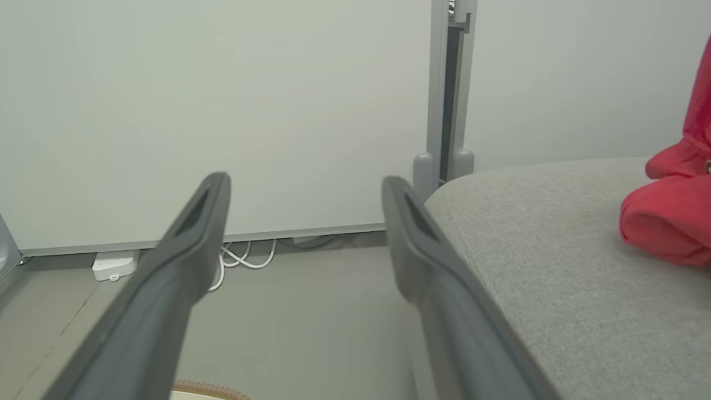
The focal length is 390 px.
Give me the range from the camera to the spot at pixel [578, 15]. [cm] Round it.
68 centimeters
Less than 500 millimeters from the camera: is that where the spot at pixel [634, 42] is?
no
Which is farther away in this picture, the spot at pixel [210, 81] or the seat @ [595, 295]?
the spot at pixel [210, 81]
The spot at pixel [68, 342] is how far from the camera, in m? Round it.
0.70 meters
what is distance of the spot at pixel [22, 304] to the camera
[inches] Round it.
31 inches
